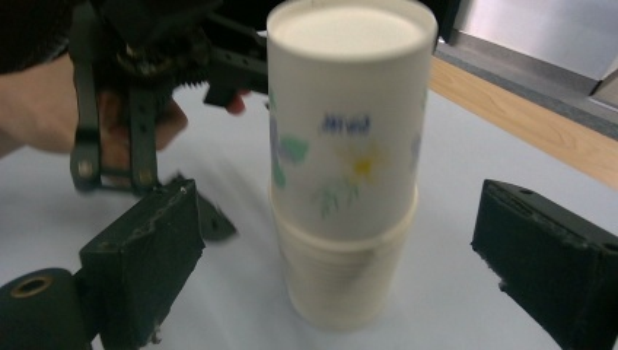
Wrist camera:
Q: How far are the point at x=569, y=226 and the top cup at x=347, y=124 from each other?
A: Around 68 millimetres
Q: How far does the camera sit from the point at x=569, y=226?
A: Around 63 millimetres
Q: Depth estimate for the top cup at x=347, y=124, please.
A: Around 111 millimetres
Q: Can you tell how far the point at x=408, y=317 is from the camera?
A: Around 211 millimetres
